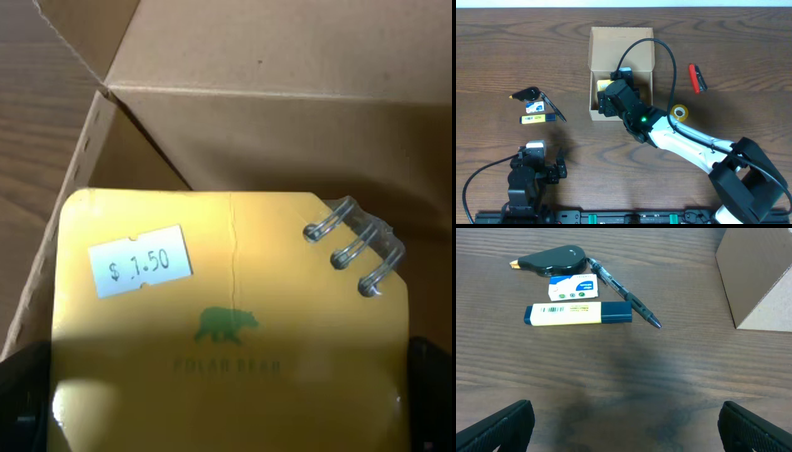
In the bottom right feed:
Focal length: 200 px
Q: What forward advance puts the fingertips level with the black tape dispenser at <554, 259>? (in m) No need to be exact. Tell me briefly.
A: Roughly 0.20m ahead of the tips.
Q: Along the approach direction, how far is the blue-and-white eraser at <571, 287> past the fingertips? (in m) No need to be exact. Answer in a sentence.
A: The blue-and-white eraser at <571, 287> is 0.17m ahead.
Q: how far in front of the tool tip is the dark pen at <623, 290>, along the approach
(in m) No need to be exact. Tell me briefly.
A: 0.17m in the pointing direction.
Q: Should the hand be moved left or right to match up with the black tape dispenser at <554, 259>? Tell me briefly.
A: Left, judging by the image.
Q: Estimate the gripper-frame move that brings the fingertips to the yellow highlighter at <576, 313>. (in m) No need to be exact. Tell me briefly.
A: 0.05m to the left, 0.00m up and 0.14m forward from the fingertips.
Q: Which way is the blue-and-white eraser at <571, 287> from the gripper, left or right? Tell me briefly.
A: Easy: left.
